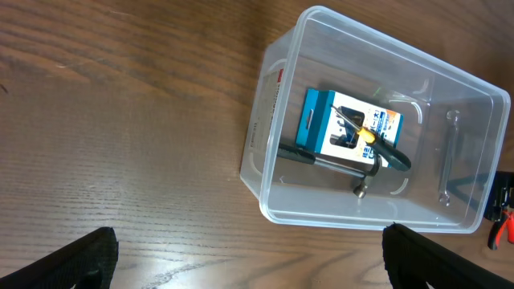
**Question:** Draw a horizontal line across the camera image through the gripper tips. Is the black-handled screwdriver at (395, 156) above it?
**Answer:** Yes

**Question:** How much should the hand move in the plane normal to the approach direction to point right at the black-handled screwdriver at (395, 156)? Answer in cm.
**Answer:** Right by 18 centimeters and down by 9 centimeters

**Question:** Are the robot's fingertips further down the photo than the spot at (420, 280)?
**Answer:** No

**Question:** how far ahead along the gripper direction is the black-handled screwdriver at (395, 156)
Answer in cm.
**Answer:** Roughly 23 centimeters

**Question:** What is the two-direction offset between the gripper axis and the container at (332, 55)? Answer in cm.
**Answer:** Right by 9 centimeters and up by 3 centimeters

